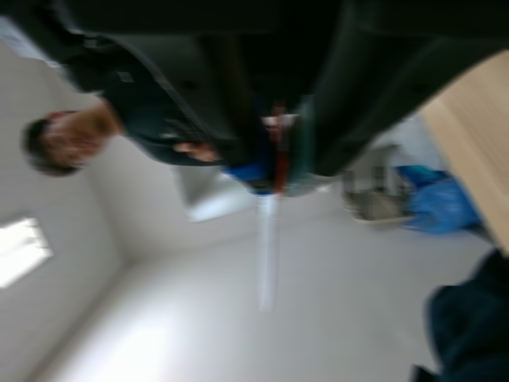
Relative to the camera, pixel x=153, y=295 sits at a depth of two hundred two centimetres.
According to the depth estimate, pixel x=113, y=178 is two hundred fifty-seven centimetres from the camera.
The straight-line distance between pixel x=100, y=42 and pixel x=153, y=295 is one hundred sixty-seven centimetres.
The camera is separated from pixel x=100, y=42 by seventy-two centimetres.
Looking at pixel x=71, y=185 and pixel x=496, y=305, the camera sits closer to pixel x=496, y=305.
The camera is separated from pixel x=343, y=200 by two hundred fifty-six centimetres.
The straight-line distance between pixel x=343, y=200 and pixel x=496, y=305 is two hundred fourteen centimetres.
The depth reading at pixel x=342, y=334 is one hundred thirty-one centimetres.
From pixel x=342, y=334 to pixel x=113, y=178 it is two hundred ten centimetres.
